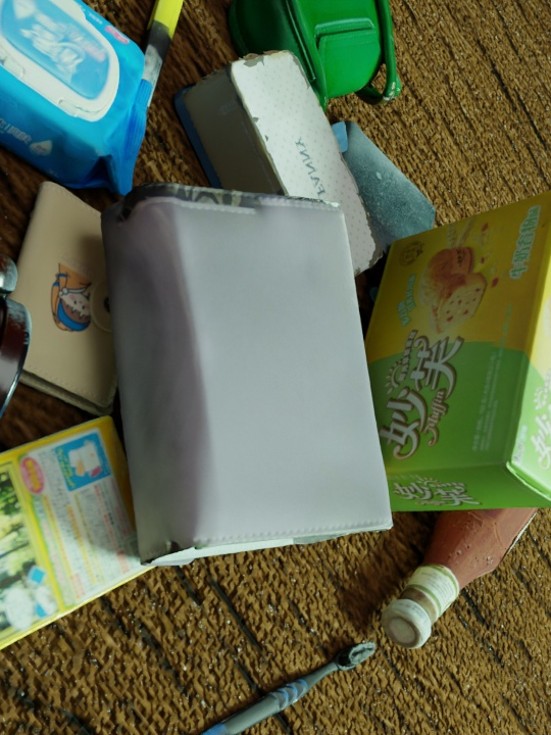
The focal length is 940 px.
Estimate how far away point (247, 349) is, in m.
0.48
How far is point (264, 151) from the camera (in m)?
0.62
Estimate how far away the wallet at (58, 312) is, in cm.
53.0
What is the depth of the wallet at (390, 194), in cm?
76.4
